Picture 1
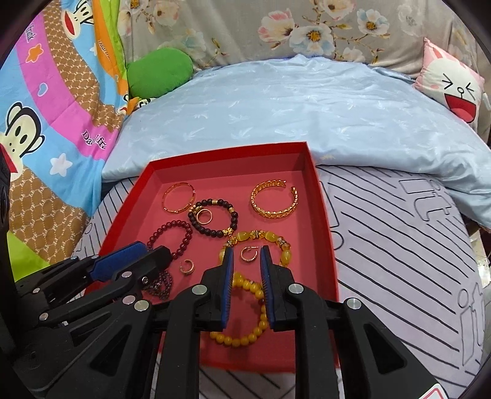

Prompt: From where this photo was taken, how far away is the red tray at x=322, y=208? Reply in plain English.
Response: 15.8 cm, roughly.

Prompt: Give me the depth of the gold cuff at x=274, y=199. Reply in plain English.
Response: 23.5 cm or so.

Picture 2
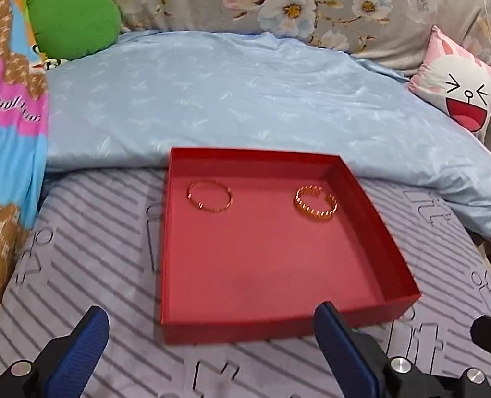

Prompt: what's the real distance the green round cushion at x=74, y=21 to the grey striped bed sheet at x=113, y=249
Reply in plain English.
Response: approx 79.8 cm

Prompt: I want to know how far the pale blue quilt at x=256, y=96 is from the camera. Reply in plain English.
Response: That's 57.4 cm.

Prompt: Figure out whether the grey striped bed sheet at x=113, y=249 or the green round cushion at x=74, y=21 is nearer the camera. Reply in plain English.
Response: The grey striped bed sheet, it seems.

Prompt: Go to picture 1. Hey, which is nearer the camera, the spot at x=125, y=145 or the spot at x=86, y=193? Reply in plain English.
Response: the spot at x=86, y=193

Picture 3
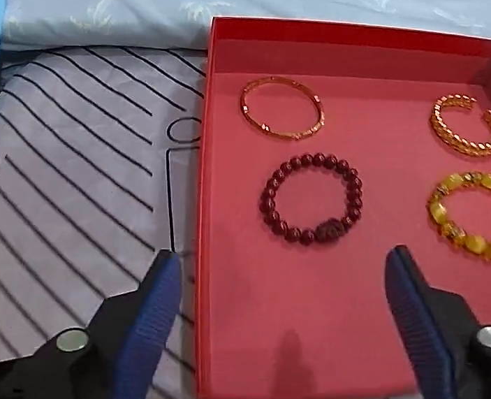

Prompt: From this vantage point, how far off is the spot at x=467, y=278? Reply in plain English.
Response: Its depth is about 22.0 cm.

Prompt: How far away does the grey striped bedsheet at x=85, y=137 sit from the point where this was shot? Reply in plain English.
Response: Roughly 27.1 cm.

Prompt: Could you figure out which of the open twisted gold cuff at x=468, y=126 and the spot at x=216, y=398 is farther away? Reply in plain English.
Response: It's the open twisted gold cuff at x=468, y=126.

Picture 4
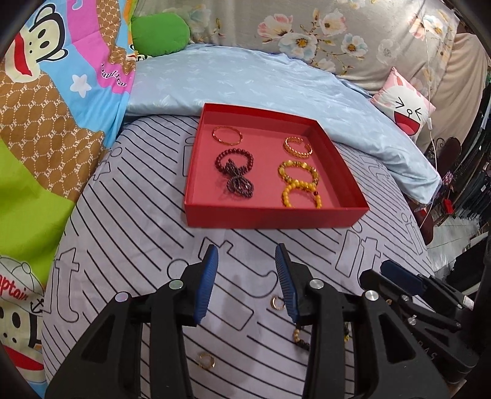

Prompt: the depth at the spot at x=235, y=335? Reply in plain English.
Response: Somewhere near 15.3 cm.

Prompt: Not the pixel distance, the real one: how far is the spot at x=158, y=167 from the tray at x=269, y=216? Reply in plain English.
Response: Estimated: 18.3 cm.

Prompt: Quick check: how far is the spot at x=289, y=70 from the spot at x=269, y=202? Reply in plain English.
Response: It's about 79.8 cm.

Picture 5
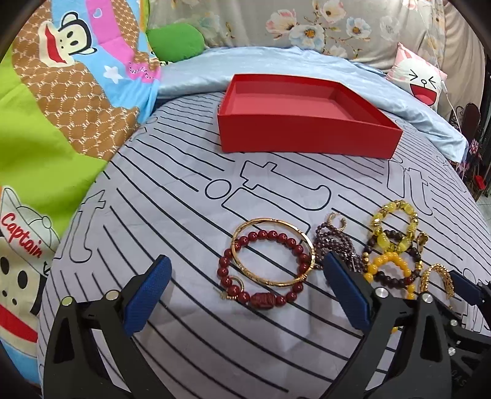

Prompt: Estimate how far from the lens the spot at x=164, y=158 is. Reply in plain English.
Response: I'd say 21.7 cm.

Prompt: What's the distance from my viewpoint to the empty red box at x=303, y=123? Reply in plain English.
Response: 18.3 cm or so.

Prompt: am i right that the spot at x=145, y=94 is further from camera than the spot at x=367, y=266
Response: yes

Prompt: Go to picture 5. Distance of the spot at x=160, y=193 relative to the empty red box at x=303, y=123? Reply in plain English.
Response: The distance is about 16.6 cm.

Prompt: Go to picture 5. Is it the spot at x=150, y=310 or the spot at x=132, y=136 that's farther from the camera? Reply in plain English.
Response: The spot at x=132, y=136 is further away.

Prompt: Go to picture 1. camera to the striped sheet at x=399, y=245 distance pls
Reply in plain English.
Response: 15.8 cm, roughly.

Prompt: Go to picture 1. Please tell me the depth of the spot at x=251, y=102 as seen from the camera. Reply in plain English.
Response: About 38.5 cm from the camera.

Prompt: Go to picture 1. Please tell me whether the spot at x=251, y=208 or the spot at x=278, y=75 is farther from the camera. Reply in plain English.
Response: It would be the spot at x=278, y=75.

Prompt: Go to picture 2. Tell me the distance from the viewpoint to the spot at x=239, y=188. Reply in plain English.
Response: Depth: 39.7 cm.

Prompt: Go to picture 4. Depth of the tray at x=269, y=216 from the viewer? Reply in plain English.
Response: The tray at x=269, y=216 sits about 20.8 cm away.

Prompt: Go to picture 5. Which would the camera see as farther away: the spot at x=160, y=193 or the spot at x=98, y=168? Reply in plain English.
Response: the spot at x=98, y=168

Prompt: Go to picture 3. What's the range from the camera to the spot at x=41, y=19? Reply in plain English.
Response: The camera is 29.2 cm from the spot at x=41, y=19.

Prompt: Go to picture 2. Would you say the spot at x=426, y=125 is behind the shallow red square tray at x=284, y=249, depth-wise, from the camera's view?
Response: yes

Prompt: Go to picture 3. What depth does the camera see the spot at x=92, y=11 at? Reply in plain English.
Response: 29.4 cm.

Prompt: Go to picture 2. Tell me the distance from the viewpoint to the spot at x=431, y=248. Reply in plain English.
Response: Looks like 36.7 cm.

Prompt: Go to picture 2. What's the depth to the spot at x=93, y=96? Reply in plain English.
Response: 48.7 cm.

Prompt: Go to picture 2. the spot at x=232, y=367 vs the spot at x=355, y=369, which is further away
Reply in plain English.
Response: That would be the spot at x=232, y=367.

